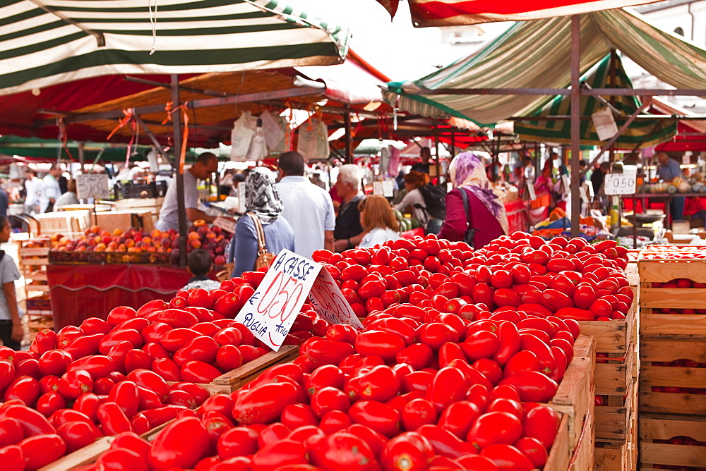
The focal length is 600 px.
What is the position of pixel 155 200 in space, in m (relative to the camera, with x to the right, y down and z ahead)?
(-2.91, -0.51, 8.88)

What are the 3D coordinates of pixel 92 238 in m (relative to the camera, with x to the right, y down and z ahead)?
(-2.85, 0.03, 6.61)

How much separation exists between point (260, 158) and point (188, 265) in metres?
2.12

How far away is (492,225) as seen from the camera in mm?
5223

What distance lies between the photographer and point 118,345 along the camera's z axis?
1.90 m

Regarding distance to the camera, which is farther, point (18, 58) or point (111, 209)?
point (111, 209)

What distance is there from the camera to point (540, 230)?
7.86 meters

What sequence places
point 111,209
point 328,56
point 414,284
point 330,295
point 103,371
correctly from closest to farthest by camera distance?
point 103,371, point 330,295, point 414,284, point 328,56, point 111,209

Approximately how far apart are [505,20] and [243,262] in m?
2.46

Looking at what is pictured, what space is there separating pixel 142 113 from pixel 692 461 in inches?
218

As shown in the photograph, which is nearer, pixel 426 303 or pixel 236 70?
pixel 426 303

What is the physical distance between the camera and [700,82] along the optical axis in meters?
5.57

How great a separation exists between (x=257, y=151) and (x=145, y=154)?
1117 centimetres

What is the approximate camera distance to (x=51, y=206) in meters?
14.4

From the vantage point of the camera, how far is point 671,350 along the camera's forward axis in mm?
3463

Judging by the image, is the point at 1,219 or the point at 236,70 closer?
the point at 236,70

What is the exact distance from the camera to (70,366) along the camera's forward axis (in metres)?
1.82

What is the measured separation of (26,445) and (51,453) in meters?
0.05

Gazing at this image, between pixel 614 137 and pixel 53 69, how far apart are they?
15.5 feet

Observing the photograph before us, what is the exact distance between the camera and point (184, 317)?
2.09 m

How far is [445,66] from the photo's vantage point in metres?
5.68

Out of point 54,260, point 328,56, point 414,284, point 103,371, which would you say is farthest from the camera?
point 54,260

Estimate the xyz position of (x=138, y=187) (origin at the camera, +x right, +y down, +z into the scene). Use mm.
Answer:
(-3536, -786, 9945)
